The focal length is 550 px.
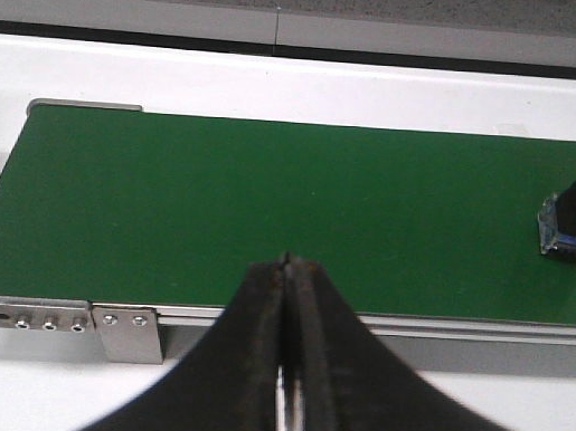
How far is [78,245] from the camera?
0.314 metres

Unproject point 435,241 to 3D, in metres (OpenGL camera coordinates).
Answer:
(0.090, -0.016, -0.338)

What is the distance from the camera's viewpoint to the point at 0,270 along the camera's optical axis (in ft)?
0.983

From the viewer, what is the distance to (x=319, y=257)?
0.325m

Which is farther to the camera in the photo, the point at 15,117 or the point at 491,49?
the point at 491,49

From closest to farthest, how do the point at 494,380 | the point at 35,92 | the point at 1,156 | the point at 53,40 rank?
the point at 494,380
the point at 1,156
the point at 35,92
the point at 53,40

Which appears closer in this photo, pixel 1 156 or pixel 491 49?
pixel 1 156

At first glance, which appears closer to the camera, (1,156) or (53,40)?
(1,156)

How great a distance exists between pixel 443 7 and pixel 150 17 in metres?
0.275

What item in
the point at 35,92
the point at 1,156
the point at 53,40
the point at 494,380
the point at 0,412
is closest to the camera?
the point at 0,412

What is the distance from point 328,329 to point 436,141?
1.074 feet

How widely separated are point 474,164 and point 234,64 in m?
0.261

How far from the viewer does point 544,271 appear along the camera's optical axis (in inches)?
13.07

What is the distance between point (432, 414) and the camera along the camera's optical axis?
0.223 feet

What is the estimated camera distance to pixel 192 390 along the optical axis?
7.2cm

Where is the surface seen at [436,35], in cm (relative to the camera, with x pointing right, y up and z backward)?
(14.5, 17.6, -52.5)

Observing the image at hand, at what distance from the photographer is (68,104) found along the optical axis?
0.377m

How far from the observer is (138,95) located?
0.491m

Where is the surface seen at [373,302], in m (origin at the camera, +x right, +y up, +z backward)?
(0.047, -0.048, -0.310)

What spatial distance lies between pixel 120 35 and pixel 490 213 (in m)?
0.389

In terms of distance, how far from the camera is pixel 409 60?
0.555 metres

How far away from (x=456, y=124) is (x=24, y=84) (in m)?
0.395

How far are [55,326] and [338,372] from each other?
0.842 feet
